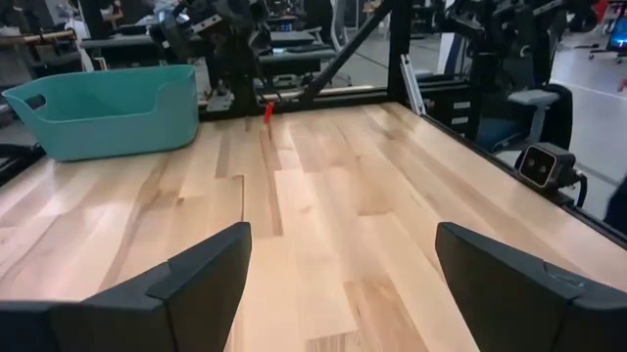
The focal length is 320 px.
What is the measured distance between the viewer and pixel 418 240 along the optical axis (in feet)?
1.082

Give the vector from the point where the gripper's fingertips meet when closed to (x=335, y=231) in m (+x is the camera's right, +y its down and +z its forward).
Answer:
(0.011, 0.038, 0.240)

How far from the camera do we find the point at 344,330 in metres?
0.243

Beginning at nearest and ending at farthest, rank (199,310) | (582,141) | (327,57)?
(199,310)
(327,57)
(582,141)

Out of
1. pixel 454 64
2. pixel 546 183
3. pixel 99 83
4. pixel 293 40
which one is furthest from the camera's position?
pixel 454 64

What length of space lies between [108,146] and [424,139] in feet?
1.782

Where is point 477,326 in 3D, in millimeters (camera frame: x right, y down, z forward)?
(43, 39, 84)

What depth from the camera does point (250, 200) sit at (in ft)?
1.343

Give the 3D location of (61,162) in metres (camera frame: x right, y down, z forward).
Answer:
(-0.437, -0.028, 0.538)

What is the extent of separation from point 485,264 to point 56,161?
678 millimetres

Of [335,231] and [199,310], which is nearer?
[199,310]

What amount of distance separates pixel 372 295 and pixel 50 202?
1.452 feet

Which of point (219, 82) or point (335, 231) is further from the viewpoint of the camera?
point (219, 82)

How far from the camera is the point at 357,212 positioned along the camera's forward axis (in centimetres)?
37.7

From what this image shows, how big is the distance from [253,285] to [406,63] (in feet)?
2.045

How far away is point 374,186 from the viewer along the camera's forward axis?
1.400 feet

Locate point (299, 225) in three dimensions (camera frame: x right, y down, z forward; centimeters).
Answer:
(-1.9, 5.3, 36.1)

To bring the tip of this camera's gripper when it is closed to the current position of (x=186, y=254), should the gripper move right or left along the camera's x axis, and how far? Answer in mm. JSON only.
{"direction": "left", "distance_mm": 43}

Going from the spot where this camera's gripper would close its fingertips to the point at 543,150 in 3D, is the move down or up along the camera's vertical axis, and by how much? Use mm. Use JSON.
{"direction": "up", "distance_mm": 54}

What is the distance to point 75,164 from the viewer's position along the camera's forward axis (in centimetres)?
52.8

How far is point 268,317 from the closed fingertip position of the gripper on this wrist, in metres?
0.181

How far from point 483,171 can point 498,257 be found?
41.9cm

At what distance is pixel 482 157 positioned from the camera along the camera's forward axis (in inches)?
19.05

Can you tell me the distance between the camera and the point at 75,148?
20.51 inches

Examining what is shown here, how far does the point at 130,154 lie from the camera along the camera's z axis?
555 mm

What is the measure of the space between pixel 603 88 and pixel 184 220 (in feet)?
12.467

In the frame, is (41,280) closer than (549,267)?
No
